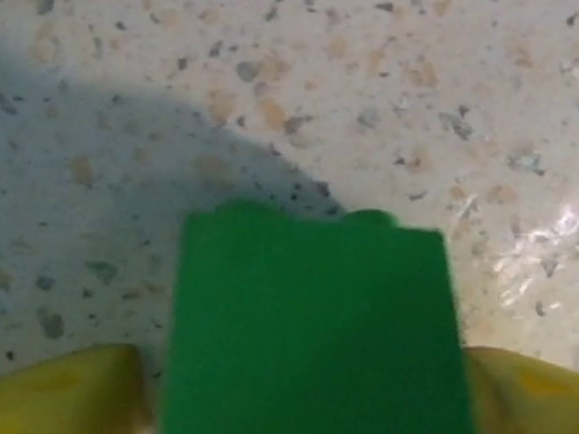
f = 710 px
Operator: Which vertical adjustment, up or down in the camera picture, aims the jaws straight at the single green lego located at column 315, row 326?
Robot: Up from the camera's view.
Operator: How far left/right must the TCP travel to sit in line with the single green lego located at column 315, row 326, in cm?
Robot: 0.2 centimetres to the right, roughly.
Operator: What depth would a depth sensor at the camera report for the single green lego located at column 315, row 326, in cm?
Robot: 7.4 centimetres or so.
